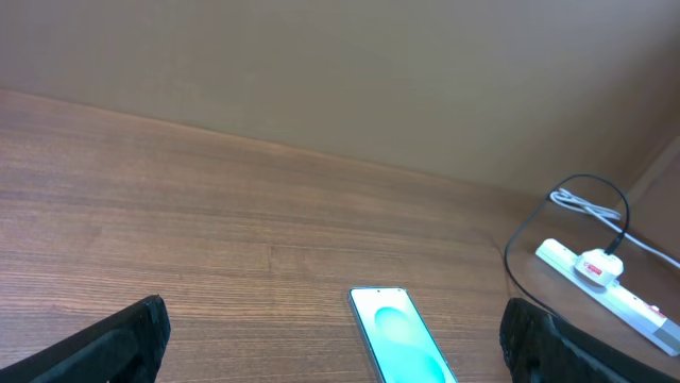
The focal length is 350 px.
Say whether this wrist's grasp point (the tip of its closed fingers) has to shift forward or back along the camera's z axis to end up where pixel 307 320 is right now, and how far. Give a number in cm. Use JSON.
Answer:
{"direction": "forward", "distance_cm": 21.9}

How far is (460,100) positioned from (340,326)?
1.675 ft

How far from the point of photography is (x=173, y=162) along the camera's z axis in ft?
1.53

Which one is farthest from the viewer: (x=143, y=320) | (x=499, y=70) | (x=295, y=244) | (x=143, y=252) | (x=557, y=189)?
(x=557, y=189)

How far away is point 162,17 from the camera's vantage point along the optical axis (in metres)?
0.49

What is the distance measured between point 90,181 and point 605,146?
1005 mm

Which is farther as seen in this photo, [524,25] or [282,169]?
[524,25]

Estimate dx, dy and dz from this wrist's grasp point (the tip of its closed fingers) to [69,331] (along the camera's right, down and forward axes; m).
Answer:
(-0.190, 0.064, 0.145)

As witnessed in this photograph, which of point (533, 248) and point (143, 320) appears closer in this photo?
point (143, 320)

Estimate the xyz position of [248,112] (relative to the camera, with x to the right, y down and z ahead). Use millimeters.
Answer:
(-158, -137, 588)

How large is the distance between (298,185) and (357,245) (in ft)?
0.46

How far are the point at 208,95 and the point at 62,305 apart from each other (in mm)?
391

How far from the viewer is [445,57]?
24.00 inches

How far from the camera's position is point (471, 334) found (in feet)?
1.20

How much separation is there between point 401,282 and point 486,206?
14.47 inches

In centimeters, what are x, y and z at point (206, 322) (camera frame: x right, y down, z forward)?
(-10.9, 10.6, 28.0)

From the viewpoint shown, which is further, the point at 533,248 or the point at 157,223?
the point at 533,248

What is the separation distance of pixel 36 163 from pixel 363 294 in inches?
15.32

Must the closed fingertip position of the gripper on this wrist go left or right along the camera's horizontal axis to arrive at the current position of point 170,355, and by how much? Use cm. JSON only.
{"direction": "left", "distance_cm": 12.3}

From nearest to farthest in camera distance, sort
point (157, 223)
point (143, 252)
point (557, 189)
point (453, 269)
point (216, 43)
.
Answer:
point (143, 252) < point (157, 223) < point (453, 269) < point (216, 43) < point (557, 189)

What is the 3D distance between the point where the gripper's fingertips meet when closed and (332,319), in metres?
0.24

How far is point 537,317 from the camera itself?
8.0cm

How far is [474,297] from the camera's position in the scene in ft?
1.39

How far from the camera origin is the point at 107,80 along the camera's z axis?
0.52 meters

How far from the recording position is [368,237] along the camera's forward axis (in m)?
0.46

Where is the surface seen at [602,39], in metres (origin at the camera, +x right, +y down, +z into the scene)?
(0.504, -0.293, 0.653)

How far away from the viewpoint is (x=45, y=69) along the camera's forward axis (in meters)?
0.49
